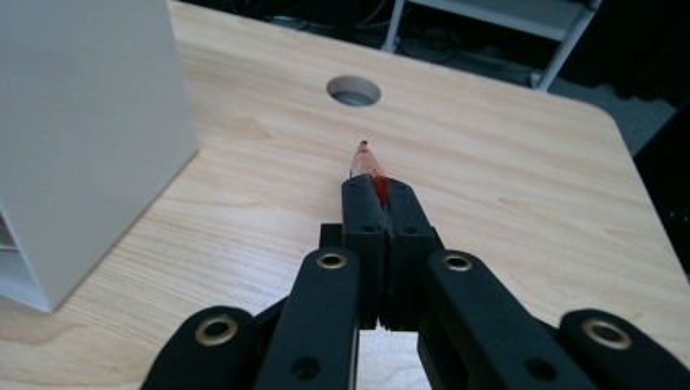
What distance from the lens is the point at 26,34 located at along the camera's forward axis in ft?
0.389

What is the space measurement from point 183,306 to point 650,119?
2292mm

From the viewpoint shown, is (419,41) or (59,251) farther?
(419,41)

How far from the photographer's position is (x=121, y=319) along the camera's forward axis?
16.8 cm

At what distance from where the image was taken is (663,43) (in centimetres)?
166.9

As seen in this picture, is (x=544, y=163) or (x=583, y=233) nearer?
(x=583, y=233)

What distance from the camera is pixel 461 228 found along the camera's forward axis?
232 mm

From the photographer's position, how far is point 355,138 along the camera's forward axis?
27.7cm

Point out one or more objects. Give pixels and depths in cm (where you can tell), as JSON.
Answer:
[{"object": "white box", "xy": [82, 122], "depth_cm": 14.9}, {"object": "thin red packet", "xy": [366, 160]}]

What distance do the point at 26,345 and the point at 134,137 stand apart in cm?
10.5

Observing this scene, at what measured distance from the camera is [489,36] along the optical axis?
1.894 meters

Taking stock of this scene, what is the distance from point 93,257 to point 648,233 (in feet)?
1.160

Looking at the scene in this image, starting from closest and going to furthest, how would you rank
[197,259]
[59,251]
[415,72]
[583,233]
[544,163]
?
[59,251]
[197,259]
[583,233]
[544,163]
[415,72]

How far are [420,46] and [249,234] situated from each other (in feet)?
5.964

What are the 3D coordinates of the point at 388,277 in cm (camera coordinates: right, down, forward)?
(1.0, 1.9, 8.3)

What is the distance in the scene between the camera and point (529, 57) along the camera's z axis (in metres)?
1.864

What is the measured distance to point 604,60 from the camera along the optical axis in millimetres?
1790

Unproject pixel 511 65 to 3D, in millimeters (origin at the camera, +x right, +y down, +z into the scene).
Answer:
(858, -662, 1803)
